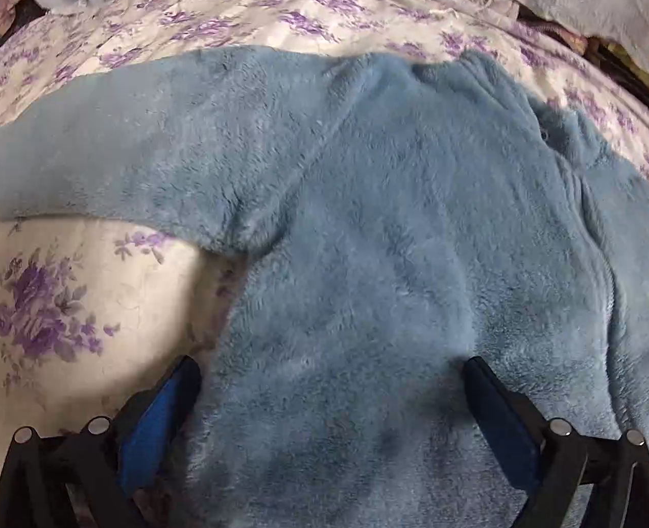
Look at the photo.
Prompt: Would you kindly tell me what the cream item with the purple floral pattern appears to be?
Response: A bed sheet or cover

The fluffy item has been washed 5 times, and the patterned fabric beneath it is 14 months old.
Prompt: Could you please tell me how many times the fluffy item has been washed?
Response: 5 times

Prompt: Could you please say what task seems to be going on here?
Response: Folding or arranging clothing

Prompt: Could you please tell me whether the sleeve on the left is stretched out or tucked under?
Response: Stretched out

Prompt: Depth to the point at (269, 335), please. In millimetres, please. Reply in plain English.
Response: The camera sees the point at (269, 335) at a depth of 87 mm.

